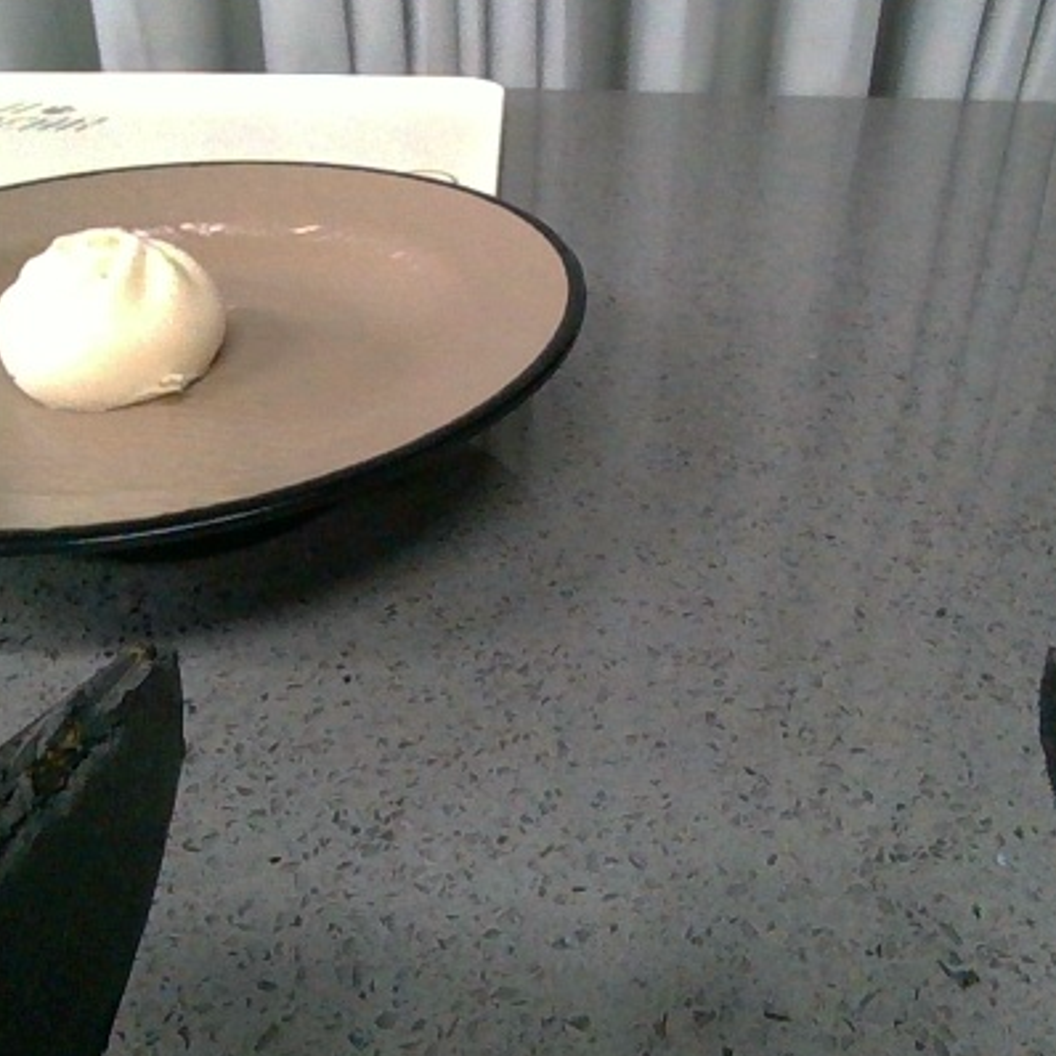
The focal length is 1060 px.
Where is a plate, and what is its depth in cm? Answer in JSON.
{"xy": [399, 362], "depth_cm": 29.3}
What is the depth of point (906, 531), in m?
0.262
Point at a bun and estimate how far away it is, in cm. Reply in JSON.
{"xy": [110, 317], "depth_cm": 26.1}
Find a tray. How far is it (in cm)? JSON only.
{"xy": [264, 123], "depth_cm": 58.3}
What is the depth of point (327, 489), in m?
0.199
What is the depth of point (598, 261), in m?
0.421
